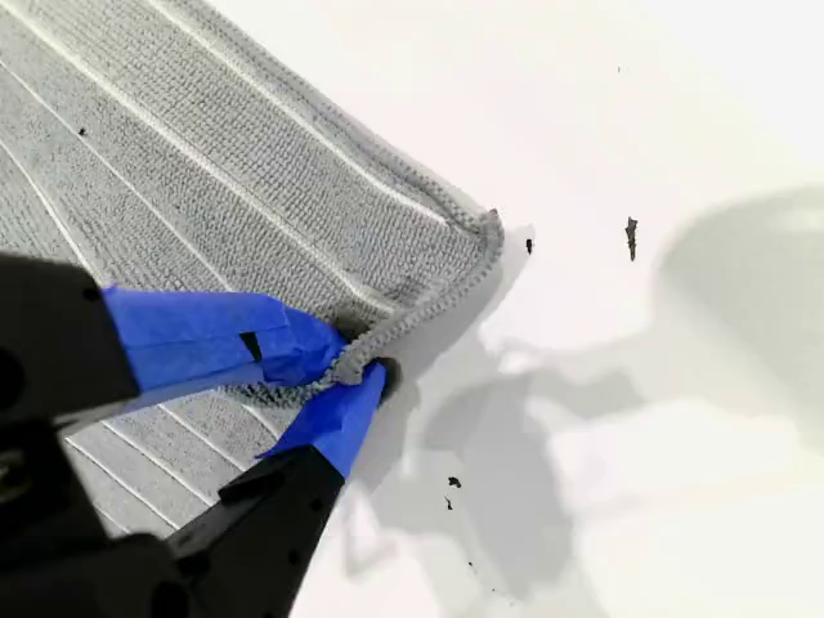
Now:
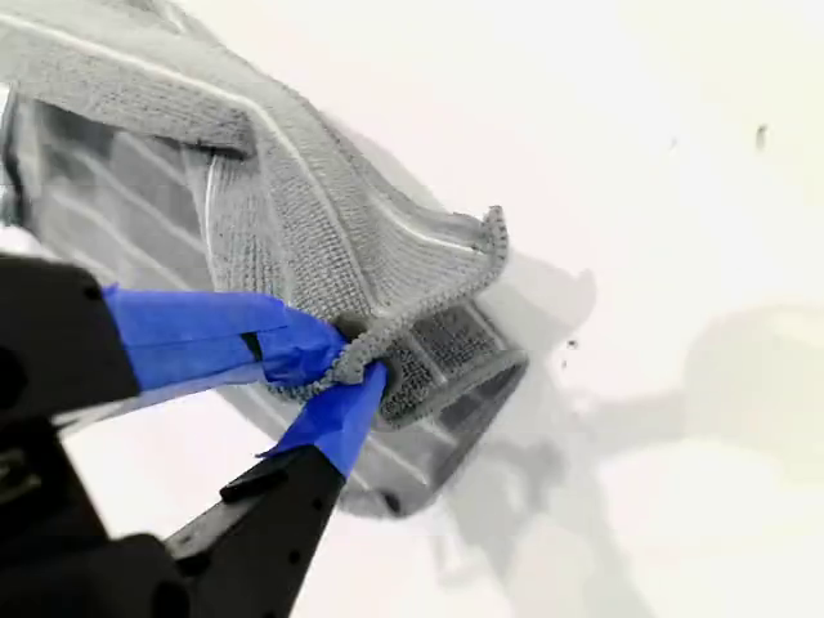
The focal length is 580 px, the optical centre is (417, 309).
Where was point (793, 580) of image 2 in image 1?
out of view
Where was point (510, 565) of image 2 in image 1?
out of view
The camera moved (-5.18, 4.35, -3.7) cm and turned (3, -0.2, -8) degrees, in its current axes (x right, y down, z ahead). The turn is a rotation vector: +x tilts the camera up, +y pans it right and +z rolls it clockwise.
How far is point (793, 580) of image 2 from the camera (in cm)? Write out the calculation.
Match in image 1: out of view, so can't triangulate
Depth by eye: about 19.1 cm
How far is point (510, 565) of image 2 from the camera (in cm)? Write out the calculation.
Match in image 1: out of view, so can't triangulate
Depth by eye: about 24.2 cm
